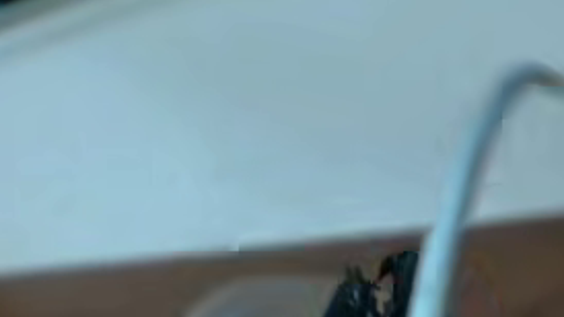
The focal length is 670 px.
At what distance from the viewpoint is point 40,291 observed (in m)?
1.02

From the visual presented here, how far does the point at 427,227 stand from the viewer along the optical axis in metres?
0.71

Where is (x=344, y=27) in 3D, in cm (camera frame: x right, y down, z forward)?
(5.1, -10.4, 51.9)

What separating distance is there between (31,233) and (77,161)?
0.23 m

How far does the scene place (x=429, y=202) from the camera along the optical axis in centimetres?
67.2

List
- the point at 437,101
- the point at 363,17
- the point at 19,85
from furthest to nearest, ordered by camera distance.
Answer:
the point at 19,85, the point at 437,101, the point at 363,17

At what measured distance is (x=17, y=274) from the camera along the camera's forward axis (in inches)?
42.49

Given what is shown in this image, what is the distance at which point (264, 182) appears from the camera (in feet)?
2.37

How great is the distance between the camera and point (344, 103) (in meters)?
0.59

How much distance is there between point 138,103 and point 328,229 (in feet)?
0.82

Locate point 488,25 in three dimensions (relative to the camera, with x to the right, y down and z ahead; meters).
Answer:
(0.155, -0.099, 0.478)

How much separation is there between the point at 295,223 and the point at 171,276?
0.20m

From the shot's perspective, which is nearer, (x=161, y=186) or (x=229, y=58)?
(x=229, y=58)

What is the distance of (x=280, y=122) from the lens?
63.5cm

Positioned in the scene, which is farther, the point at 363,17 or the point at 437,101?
the point at 437,101

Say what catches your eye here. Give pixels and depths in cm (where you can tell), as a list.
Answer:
- white cord (455, 188)
- white board (328, 95): 58.6 cm

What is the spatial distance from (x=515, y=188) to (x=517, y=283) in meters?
0.09

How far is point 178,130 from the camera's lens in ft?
2.26
